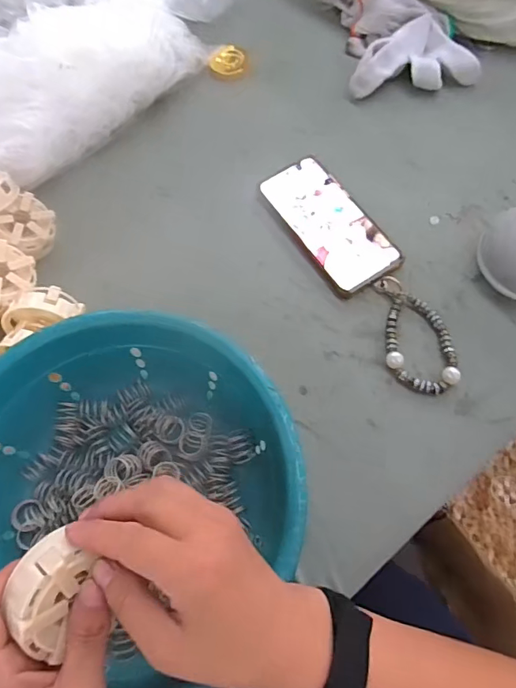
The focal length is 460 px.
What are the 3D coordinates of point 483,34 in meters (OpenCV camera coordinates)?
(0.282, -0.388, 0.565)

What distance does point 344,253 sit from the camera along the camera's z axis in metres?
0.47

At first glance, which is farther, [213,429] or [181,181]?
[181,181]

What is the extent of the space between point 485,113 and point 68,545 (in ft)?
1.99

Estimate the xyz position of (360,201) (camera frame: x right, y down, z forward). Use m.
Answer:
(0.110, -0.154, 0.493)

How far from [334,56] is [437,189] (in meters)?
0.24

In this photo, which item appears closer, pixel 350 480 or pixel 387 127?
pixel 350 480

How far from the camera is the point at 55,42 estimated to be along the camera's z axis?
1.485 ft

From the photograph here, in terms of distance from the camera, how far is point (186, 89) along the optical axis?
577 mm

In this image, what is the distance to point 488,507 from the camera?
91.6cm

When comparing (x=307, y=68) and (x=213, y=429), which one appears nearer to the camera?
(x=213, y=429)

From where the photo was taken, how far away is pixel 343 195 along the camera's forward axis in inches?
19.27

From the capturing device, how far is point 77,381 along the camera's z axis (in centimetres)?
39.9

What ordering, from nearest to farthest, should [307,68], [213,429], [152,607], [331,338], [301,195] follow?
[152,607] → [213,429] → [331,338] → [301,195] → [307,68]

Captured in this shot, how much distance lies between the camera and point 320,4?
61.0cm

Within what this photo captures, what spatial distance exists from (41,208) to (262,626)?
0.44m

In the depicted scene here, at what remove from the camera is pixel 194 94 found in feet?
1.88

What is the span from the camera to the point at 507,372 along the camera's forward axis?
16.73 inches

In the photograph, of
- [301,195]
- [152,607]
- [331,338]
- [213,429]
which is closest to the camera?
[152,607]

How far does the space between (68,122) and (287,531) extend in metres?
0.46

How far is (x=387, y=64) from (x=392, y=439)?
17.26 inches

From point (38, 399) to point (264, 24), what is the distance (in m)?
0.55

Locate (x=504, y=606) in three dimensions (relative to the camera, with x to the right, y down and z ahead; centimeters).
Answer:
(32.9, 35.0, 62.2)
